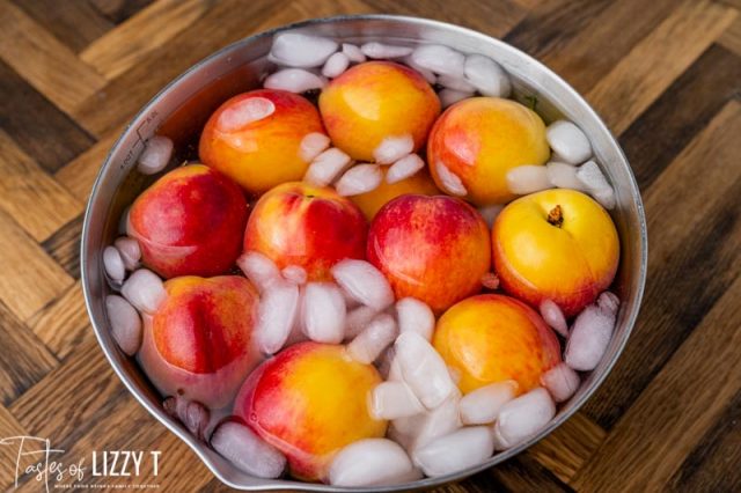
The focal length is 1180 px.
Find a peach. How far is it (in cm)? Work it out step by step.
Location: (310, 405)
Opposite edges: (234, 409), (366, 402)
Apparent size = √((366 - 234)² + (409 - 402)²) = 132 px
True size ≈ 6.9 cm
Distance = focal length × true size / apparent size = 1180 × 6.9 / 132 = 61.7 cm
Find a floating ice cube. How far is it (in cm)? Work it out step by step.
Location: (371, 464)
Opposite edges: (329, 468), (410, 461)
Apparent size = √((410 - 329)² + (468 - 461)²) = 81 px
True size ≈ 4.1 cm
Distance = focal length × true size / apparent size = 1180 × 4.1 / 81 = 59.7 cm
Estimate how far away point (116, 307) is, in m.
0.650
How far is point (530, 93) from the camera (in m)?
0.715
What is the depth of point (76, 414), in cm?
71.4
